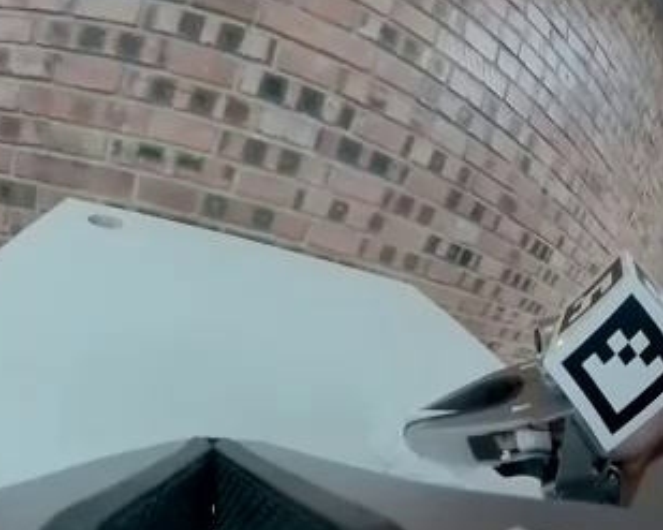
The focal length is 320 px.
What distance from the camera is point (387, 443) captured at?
0.848ft

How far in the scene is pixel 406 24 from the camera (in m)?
0.603

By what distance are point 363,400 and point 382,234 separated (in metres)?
0.516

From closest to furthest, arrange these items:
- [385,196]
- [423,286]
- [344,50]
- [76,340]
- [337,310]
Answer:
[76,340] → [337,310] → [344,50] → [385,196] → [423,286]

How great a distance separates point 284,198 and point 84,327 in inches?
18.95

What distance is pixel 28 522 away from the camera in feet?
0.110

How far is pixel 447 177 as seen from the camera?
78.7cm

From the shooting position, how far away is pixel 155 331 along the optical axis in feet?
0.799

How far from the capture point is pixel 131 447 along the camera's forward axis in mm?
140

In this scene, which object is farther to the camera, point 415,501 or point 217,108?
point 217,108

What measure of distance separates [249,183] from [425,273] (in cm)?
51.8

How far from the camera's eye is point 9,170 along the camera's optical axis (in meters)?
0.367

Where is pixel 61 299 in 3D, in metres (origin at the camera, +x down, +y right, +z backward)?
(0.030, -0.230, -0.212)

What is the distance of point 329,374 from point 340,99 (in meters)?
0.510

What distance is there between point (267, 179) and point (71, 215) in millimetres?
358

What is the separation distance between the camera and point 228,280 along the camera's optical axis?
40.9cm

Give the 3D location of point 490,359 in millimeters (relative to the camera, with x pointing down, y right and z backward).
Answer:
(163, 294, -594)

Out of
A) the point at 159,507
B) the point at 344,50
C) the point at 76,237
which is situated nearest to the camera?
the point at 159,507

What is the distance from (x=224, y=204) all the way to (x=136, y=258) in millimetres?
263

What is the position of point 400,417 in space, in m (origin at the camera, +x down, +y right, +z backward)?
(0.141, 0.071, -0.302)

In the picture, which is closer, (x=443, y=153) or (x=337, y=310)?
(x=337, y=310)

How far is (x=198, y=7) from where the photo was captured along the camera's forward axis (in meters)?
0.431

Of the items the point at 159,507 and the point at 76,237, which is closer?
the point at 159,507
